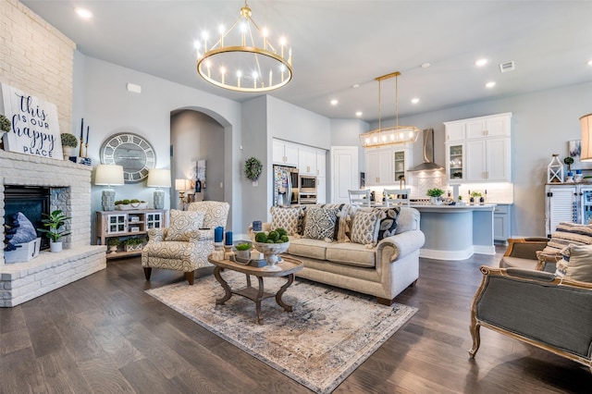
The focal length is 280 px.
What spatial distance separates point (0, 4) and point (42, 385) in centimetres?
408

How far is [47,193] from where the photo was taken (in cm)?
385

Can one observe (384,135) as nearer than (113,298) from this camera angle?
No

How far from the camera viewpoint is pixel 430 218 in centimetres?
475

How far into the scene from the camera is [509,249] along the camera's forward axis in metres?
2.75

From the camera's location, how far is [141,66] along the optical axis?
4766 millimetres

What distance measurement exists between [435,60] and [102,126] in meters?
5.60

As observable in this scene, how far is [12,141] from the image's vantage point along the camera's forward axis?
3.19 metres

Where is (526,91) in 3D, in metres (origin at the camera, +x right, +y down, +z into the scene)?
(4.90, -2.25, 5.86)

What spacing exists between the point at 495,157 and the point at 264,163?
5078 mm

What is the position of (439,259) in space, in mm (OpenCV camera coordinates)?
(2424, 1052, 4648)

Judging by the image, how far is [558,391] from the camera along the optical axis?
153cm

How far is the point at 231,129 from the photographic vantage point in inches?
251

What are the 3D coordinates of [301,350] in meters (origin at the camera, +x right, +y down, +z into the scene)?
(0.04, 1.08, 1.93)

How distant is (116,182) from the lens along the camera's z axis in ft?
14.3

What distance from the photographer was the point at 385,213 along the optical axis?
10.5 ft

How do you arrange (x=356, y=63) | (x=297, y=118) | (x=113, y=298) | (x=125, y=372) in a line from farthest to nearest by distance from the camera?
(x=297, y=118) > (x=356, y=63) > (x=113, y=298) > (x=125, y=372)

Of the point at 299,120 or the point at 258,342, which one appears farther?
the point at 299,120

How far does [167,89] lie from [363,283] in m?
5.06

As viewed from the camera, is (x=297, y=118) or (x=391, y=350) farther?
(x=297, y=118)

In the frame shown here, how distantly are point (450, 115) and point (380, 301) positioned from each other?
601cm

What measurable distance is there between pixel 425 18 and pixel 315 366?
3.96 meters

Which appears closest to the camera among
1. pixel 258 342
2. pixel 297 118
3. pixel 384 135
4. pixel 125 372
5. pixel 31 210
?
pixel 125 372
